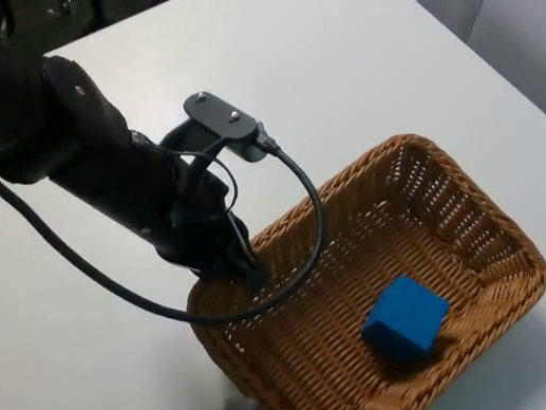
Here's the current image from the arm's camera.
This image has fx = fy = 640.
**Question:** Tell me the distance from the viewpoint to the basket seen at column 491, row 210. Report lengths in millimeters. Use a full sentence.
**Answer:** Along the camera's viewing axis, the basket seen at column 491, row 210 is 604 millimeters out.

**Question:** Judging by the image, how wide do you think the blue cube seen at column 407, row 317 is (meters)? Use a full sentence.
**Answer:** The blue cube seen at column 407, row 317 is approximately 0.060 meters in width.

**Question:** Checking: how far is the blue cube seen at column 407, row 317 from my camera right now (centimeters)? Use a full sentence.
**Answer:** Seen from the camera, the blue cube seen at column 407, row 317 lies at a depth of 55.2 centimeters.

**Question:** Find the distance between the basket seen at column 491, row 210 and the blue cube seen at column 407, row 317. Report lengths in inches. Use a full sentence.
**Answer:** A straight line from the basket seen at column 491, row 210 to the blue cube seen at column 407, row 317 would be 5.6 inches long.

